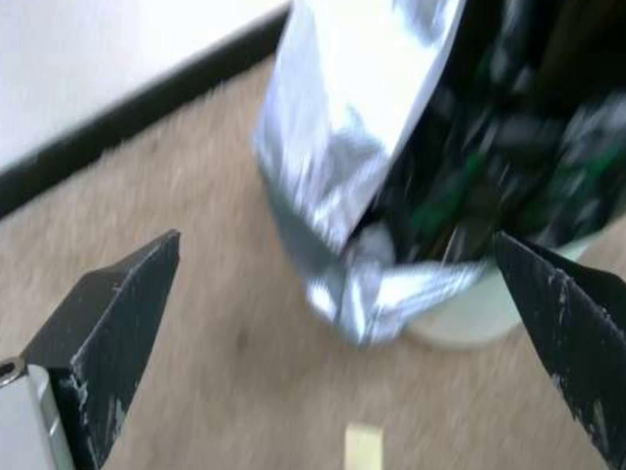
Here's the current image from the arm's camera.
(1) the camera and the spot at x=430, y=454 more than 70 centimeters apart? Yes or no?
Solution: No
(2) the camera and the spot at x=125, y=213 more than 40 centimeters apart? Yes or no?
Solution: Yes
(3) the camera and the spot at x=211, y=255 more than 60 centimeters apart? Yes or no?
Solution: No
